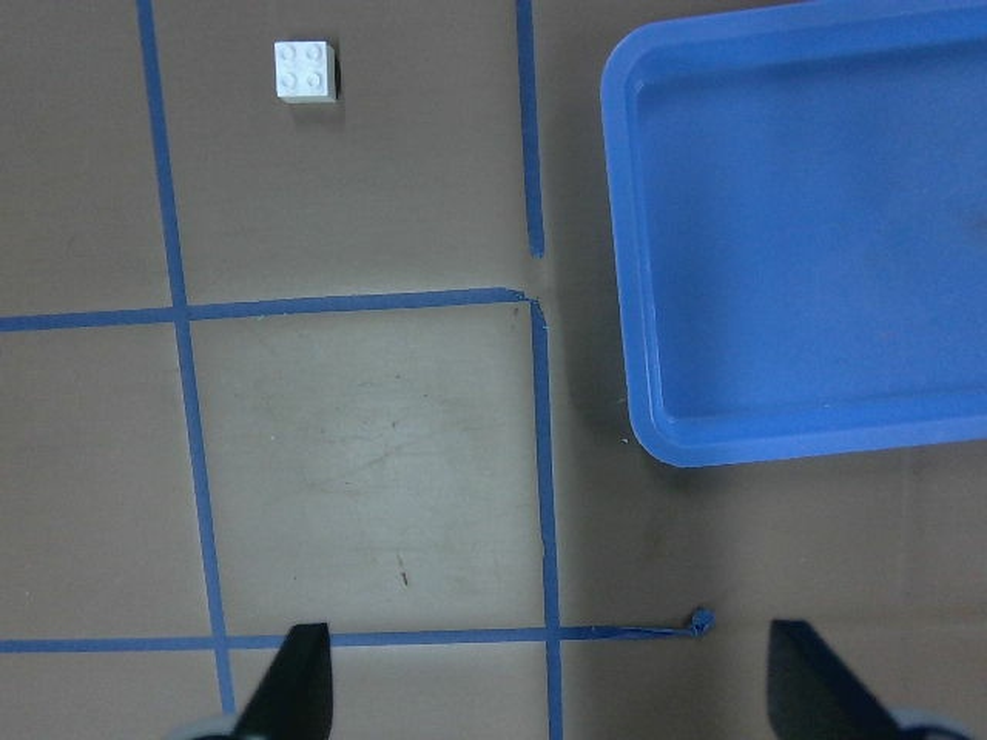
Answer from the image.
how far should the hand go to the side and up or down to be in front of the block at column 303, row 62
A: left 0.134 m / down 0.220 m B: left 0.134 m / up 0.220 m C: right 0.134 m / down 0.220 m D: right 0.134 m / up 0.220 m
B: left 0.134 m / up 0.220 m
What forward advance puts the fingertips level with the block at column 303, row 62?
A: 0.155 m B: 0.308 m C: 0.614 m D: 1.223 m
B: 0.308 m
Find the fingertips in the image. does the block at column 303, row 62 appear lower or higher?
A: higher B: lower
A: higher
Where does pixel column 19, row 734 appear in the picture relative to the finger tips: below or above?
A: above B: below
B: below
